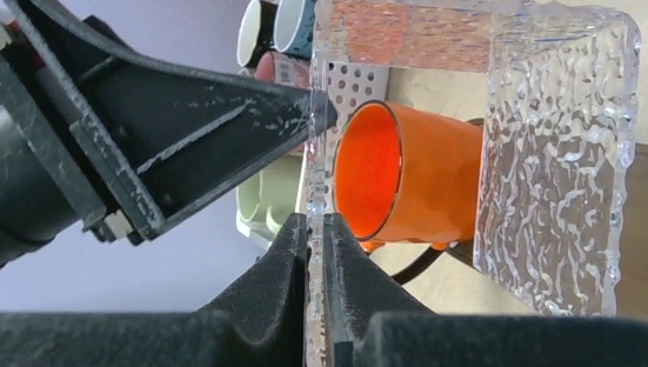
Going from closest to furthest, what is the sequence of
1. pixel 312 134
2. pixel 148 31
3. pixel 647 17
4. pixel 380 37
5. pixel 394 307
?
pixel 394 307 < pixel 312 134 < pixel 380 37 < pixel 647 17 < pixel 148 31

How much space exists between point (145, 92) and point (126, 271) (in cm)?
62.1

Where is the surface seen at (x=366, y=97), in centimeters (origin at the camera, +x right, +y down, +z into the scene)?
(4.2, -8.8, 51.5)

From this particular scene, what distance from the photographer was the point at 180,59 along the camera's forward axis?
2.326ft

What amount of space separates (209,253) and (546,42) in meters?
0.696

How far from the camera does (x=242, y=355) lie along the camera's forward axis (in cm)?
4.1

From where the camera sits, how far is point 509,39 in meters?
0.152

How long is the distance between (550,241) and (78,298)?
0.713m

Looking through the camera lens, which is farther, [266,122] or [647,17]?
[647,17]

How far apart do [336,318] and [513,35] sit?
0.110 m

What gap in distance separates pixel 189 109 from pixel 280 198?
40.3cm

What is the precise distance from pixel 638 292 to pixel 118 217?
238 mm

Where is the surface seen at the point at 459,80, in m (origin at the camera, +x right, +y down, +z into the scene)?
(0.113, -0.086, 0.425)

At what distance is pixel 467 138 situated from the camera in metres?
0.321

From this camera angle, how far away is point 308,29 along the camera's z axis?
488 millimetres

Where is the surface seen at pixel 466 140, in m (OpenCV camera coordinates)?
(0.089, -0.027, 0.320)

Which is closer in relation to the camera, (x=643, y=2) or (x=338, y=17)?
(x=338, y=17)

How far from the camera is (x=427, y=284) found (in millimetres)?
435

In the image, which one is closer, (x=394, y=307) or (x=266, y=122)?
(x=394, y=307)

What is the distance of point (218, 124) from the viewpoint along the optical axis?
0.622 ft

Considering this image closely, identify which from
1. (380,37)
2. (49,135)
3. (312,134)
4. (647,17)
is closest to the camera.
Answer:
(312,134)

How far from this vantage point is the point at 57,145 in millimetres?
179

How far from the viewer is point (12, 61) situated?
179 mm
